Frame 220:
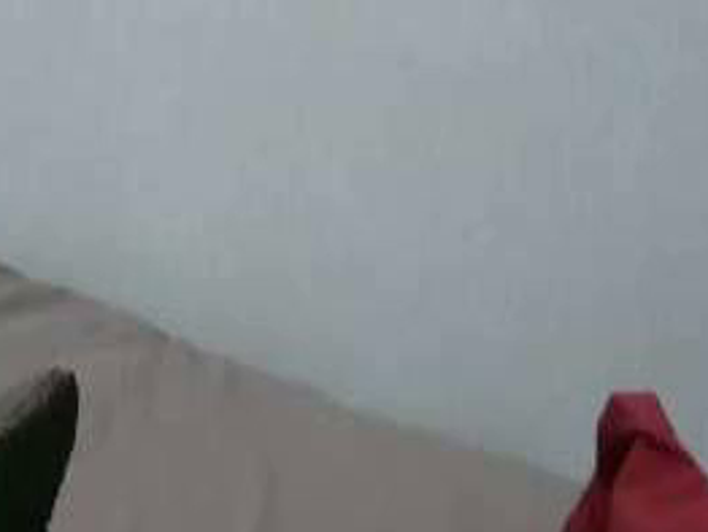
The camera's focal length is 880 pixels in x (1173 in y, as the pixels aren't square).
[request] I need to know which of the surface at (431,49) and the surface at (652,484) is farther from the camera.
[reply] surface at (431,49)
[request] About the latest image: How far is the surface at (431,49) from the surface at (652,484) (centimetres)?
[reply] 31.6
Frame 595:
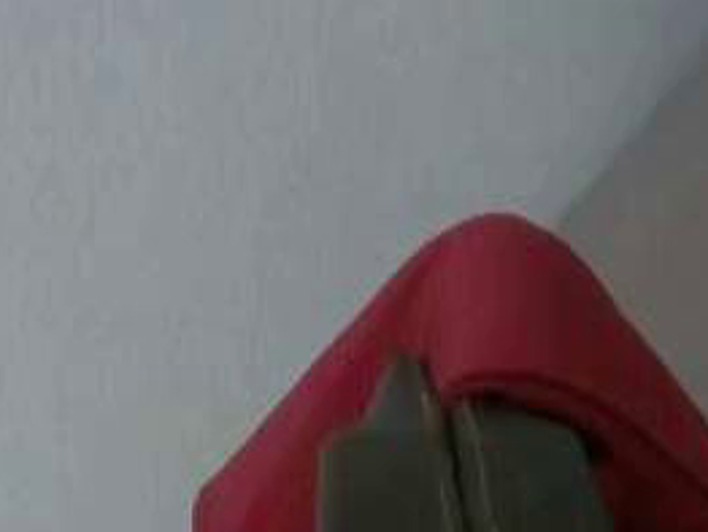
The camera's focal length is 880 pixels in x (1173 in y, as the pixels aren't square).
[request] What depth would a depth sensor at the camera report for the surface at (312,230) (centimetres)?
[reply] 48.1
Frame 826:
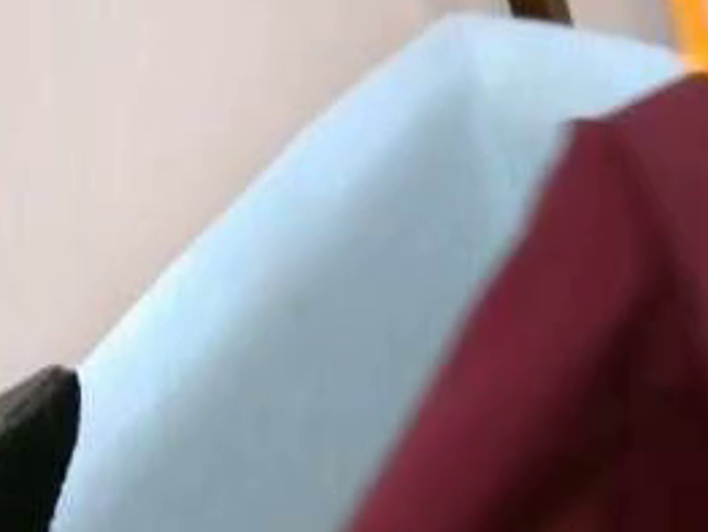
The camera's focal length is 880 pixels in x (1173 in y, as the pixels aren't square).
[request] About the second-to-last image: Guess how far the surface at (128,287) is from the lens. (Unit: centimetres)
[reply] 44.5
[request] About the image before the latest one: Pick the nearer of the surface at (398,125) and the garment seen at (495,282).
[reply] garment seen at (495,282)
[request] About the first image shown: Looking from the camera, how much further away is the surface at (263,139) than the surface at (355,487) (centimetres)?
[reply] 15.9
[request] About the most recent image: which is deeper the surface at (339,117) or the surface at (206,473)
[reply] surface at (339,117)
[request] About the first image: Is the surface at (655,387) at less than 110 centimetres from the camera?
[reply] Yes.
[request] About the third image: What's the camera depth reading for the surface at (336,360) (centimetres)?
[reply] 65.0
